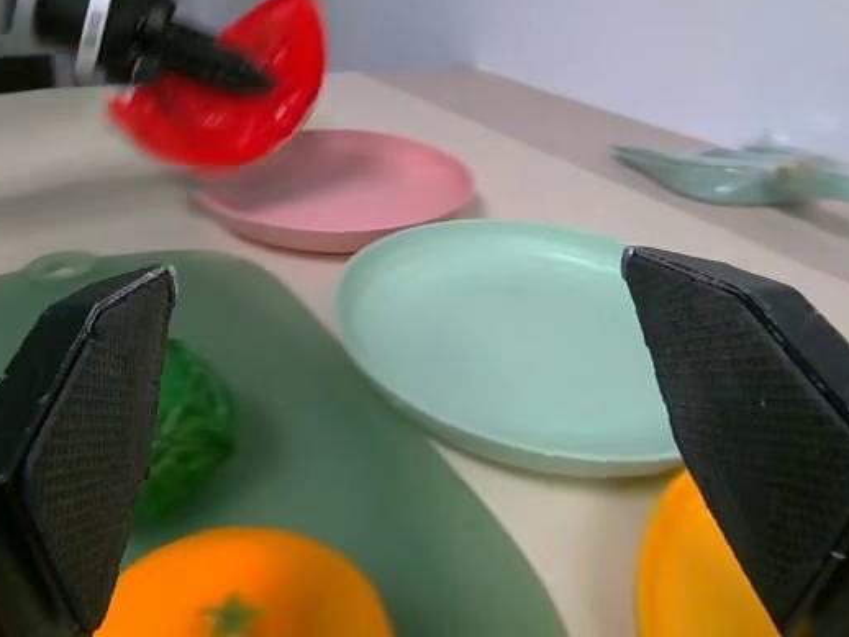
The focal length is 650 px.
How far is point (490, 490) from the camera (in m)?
0.227
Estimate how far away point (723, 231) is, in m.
0.439
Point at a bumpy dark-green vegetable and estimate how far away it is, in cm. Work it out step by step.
Location: (197, 411)
Edge pixels: (180, 505), (207, 362)
Size in the image = √((207 - 180)² + (505 - 362)²) = 146 px
Real size ≈ 4.4 cm
Depth = focal length × real size / size in the image = 650 × 4.4 / 146 = 19.6 cm
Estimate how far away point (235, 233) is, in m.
0.408
